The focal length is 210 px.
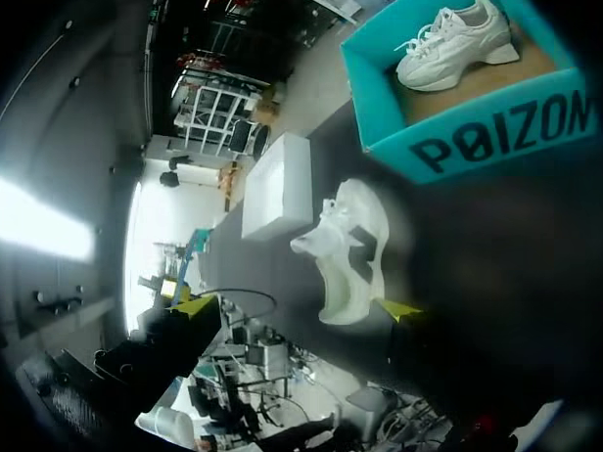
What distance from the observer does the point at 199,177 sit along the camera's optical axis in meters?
4.518

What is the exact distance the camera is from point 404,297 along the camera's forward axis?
322 millimetres

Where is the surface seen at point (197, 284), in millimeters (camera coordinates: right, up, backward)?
(-2237, -1256, -3932)

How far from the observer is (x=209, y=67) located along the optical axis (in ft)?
7.543

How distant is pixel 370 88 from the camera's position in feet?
0.961

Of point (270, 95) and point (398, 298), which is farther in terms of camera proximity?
point (270, 95)

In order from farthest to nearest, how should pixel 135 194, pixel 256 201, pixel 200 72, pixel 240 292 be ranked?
pixel 135 194 > pixel 200 72 > pixel 240 292 > pixel 256 201

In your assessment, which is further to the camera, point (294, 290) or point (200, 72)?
point (200, 72)

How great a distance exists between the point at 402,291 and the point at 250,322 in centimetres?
248.4

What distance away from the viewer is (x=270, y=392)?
7.247 ft

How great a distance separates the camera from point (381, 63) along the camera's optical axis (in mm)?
326

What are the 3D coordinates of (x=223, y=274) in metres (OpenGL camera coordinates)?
(-0.641, -0.401, -1.594)

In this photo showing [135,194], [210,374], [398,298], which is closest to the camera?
[398,298]

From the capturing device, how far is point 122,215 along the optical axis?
3438 mm

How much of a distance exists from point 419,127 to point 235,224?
4.361 feet

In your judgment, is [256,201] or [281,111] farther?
[281,111]

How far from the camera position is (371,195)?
38.9 cm

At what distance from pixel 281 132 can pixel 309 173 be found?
260.3 centimetres

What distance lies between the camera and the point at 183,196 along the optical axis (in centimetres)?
426.2

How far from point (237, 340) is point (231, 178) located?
3.809m

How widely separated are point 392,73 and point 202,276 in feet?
11.748

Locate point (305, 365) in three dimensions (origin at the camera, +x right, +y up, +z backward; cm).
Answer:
(5.0, -136.4, -169.3)

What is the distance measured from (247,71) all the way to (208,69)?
73.5 cm
